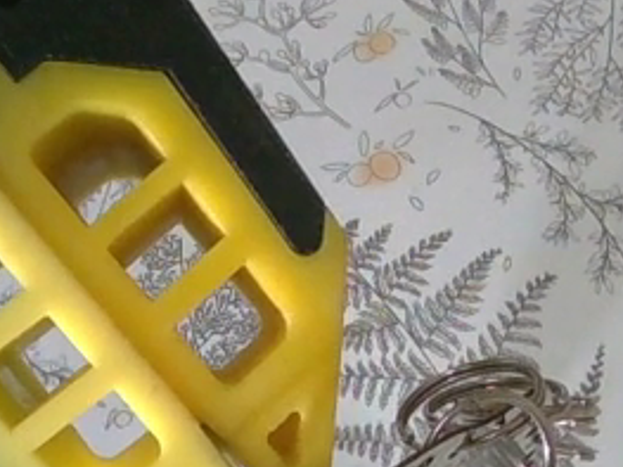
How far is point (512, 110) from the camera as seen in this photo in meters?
0.350

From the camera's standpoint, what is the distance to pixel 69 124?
89mm

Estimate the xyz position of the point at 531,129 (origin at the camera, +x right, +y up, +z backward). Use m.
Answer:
(0.080, 0.038, -0.344)

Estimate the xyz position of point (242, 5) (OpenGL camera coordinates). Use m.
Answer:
(-0.030, 0.097, -0.392)

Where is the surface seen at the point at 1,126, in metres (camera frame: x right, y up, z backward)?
(-0.029, 0.010, -0.085)

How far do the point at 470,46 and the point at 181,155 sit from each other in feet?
0.955

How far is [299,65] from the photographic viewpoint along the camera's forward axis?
373mm

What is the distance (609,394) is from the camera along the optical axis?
11.62 inches

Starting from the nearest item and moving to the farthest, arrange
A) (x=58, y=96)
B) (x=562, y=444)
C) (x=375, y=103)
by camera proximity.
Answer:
(x=58, y=96) → (x=562, y=444) → (x=375, y=103)

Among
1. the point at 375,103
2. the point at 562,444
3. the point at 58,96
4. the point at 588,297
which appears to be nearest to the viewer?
the point at 58,96

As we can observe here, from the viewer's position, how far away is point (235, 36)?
385 millimetres

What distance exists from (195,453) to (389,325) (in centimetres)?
22.1

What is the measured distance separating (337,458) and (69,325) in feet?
0.714

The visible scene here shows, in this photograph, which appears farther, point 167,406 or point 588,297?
point 588,297

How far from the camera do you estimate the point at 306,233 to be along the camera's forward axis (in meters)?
0.099

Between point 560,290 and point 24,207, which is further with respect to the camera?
point 560,290

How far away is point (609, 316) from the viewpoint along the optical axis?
0.307 meters

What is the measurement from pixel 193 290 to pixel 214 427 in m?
0.016

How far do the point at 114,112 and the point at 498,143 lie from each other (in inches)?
10.62

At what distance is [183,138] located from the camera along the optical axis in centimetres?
9.2

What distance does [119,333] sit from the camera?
0.305ft

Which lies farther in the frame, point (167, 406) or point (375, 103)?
point (375, 103)

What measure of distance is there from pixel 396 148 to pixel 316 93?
4.1 centimetres
